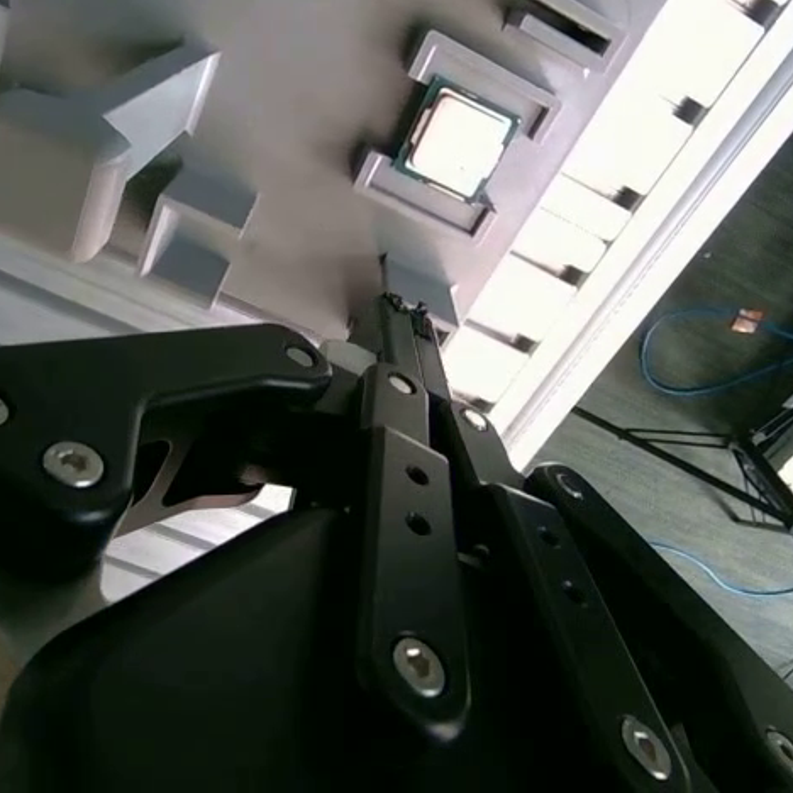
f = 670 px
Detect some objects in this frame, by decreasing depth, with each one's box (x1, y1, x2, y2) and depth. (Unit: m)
1. gray plastic block: [354, 149, 495, 242]; 0.268 m
2. gray plastic block: [137, 137, 258, 276]; 0.265 m
3. computer processor chip: [403, 86, 517, 200]; 0.256 m
4. gray plastic block: [408, 30, 559, 142]; 0.242 m
5. gray plastic block: [69, 44, 220, 175]; 0.201 m

